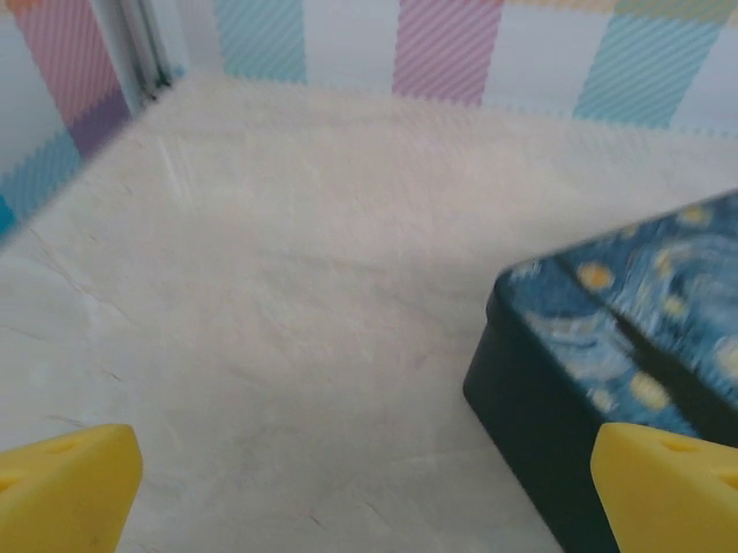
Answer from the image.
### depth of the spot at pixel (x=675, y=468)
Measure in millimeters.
About 71 millimeters

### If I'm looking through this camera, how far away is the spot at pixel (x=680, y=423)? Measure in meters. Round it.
About 0.13 meters

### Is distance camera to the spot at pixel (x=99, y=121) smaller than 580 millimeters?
Yes

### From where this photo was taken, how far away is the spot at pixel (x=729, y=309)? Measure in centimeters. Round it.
About 16 centimeters

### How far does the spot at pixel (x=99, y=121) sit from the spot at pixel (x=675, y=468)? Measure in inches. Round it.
About 20 inches

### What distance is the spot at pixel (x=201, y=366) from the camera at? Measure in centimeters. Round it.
About 22 centimeters

